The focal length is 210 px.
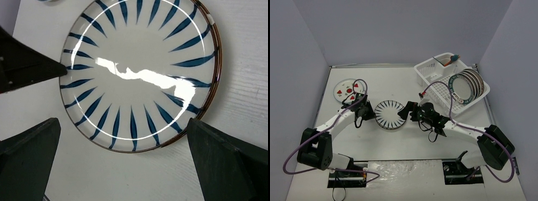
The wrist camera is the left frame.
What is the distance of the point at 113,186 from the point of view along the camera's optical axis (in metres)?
0.293

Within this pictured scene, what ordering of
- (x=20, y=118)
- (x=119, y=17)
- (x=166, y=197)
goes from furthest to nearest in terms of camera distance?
(x=20, y=118)
(x=119, y=17)
(x=166, y=197)

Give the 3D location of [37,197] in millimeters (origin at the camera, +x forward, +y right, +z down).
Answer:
(113, -52, 52)

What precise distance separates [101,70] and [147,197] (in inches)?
6.95

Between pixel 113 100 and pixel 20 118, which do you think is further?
pixel 20 118

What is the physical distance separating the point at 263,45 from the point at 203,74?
0.058 m

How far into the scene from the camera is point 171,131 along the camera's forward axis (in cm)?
22.8

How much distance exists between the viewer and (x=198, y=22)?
0.231 meters

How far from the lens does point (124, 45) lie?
0.956ft

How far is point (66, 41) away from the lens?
320 mm

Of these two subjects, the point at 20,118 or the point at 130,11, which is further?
the point at 20,118

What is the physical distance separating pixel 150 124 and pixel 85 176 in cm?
15.6

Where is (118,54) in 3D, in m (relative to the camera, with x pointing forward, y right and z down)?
(0.296, -0.021, -0.064)

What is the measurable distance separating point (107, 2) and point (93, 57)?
79mm

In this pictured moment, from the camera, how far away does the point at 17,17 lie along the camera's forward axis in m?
0.549

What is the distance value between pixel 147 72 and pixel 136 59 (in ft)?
0.084

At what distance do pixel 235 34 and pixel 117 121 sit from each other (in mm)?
161

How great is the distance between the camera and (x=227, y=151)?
9.3 centimetres

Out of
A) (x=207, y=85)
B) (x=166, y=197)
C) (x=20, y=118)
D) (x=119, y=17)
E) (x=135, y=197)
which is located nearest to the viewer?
(x=207, y=85)

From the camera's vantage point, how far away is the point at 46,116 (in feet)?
1.356

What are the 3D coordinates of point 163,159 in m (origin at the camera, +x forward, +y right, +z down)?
(0.251, 0.034, 0.068)

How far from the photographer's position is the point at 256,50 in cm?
20.3

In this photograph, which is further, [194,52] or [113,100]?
[113,100]
